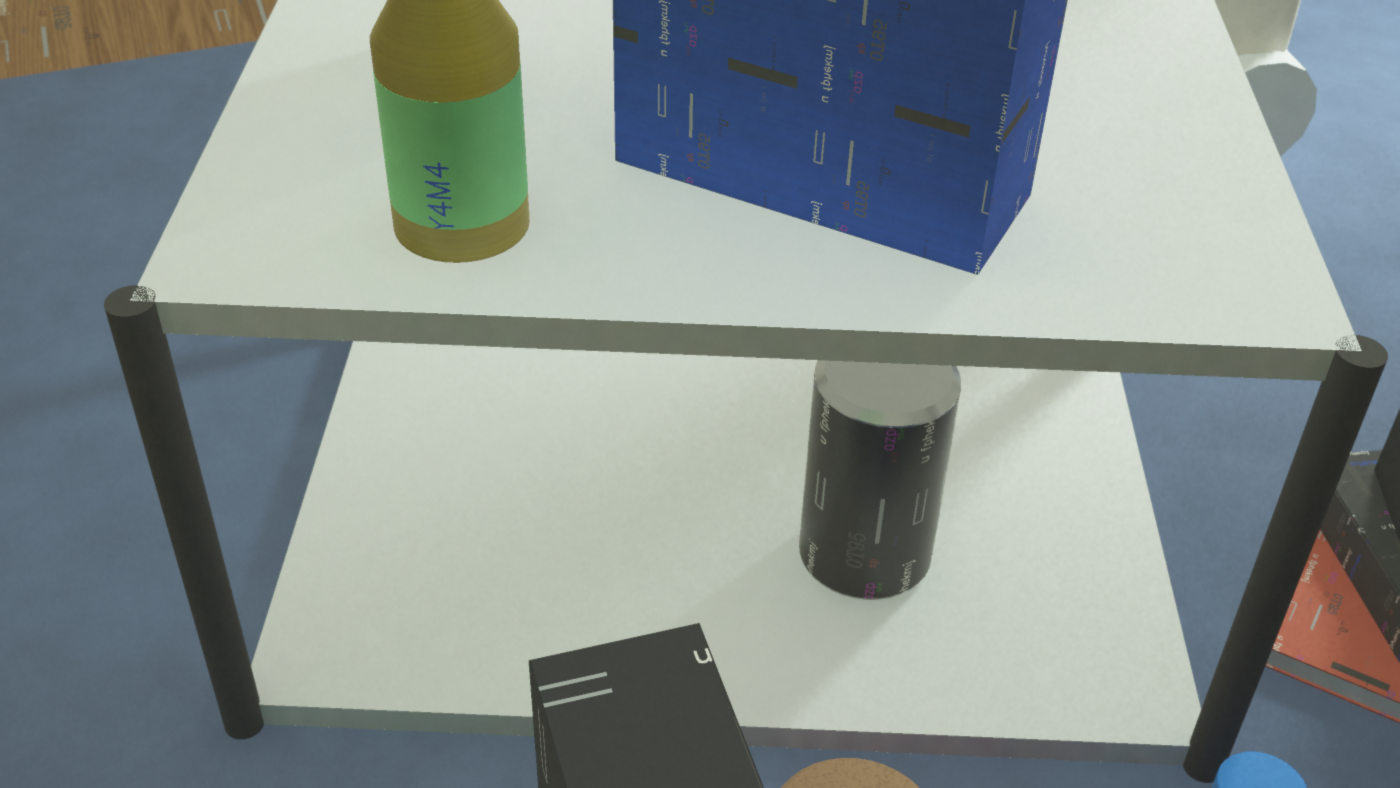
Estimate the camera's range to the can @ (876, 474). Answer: 720 millimetres.
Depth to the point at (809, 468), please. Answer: 753 millimetres.
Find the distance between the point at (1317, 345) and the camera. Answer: 568 millimetres.
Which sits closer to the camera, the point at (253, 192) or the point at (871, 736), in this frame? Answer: The point at (253, 192).
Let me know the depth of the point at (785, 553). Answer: 803 millimetres.
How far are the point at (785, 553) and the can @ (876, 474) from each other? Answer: 100 millimetres.
